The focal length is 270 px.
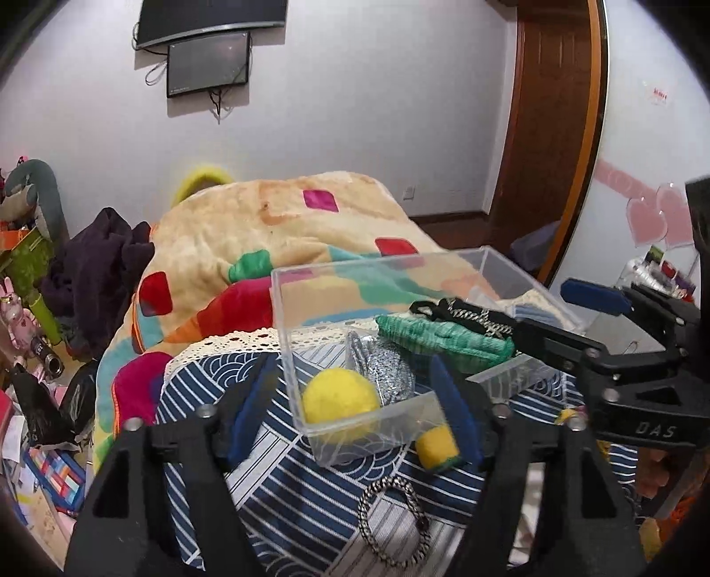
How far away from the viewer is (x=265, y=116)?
1.097 meters

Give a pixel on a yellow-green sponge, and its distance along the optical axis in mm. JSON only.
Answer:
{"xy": [437, 446], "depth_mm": 148}

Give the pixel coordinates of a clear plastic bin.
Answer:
[284,311]

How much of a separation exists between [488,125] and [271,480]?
91.73 inches

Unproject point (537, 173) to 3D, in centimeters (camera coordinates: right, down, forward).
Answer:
(132.7, -83.6, 154.5)

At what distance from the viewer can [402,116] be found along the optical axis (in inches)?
54.67

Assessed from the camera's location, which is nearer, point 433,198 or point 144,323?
point 144,323

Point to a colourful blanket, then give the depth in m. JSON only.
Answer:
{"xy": [284, 231], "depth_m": 0.558}

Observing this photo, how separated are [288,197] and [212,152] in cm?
82.6

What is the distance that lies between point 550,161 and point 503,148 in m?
0.458

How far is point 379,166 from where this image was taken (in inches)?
61.06

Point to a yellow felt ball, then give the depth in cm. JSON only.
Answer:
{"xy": [341, 405], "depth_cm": 14.4}

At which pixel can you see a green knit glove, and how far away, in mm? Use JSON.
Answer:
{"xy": [444, 338], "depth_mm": 187}

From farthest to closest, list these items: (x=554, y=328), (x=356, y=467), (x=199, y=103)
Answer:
(x=199, y=103), (x=356, y=467), (x=554, y=328)

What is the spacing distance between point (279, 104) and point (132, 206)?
0.921 meters

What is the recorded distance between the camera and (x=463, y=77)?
1342mm

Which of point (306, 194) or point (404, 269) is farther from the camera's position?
point (306, 194)

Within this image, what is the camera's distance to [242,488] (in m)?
0.137

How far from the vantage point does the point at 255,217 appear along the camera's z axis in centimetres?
58.6

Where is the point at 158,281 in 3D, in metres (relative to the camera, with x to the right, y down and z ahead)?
(-0.390, -0.013, 0.438)

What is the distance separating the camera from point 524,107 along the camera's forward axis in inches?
55.80

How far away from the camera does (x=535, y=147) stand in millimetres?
1477
